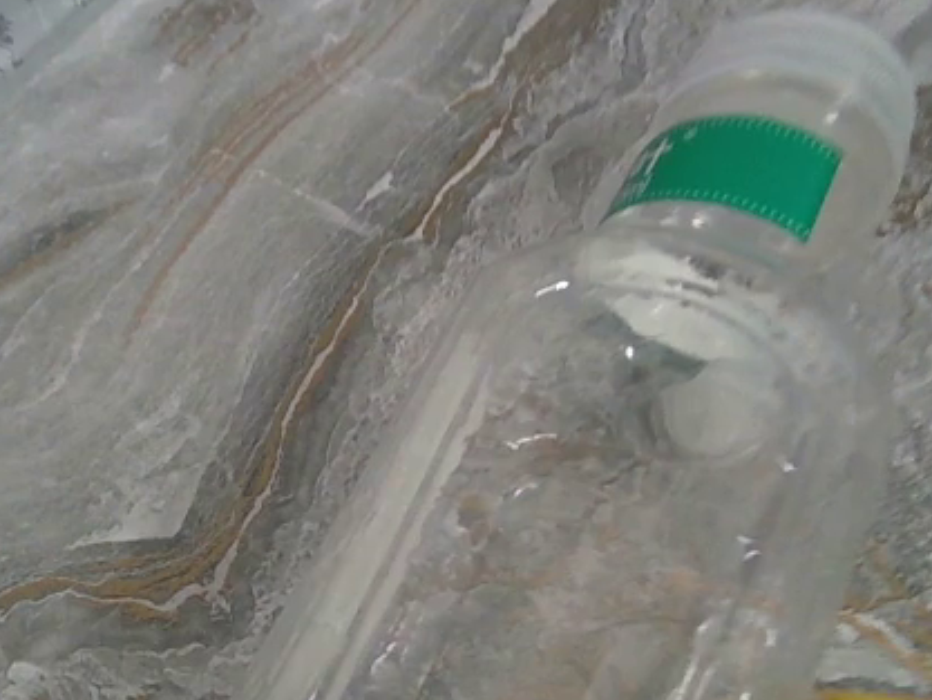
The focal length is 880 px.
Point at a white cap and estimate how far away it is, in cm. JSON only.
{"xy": [834, 52], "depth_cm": 13.5}
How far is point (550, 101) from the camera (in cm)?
20.2
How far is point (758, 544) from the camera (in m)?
0.15
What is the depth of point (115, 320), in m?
0.19
